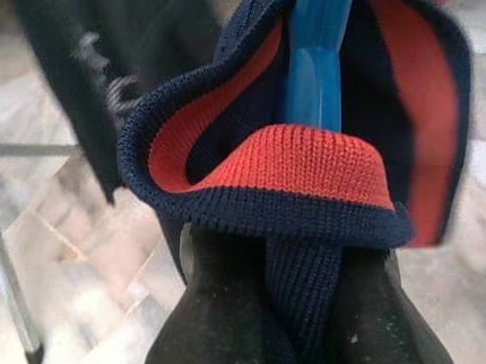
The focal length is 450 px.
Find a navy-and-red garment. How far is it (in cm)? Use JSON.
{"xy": [199, 122], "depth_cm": 8.5}
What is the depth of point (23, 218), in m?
0.937
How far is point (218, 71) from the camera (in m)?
0.087
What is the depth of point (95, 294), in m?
0.843
